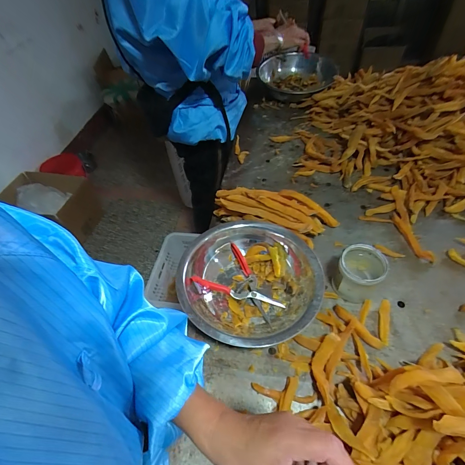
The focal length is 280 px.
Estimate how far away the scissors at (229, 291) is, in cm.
59.5
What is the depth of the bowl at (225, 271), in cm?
57.2
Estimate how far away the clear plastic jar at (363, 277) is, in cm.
56.3
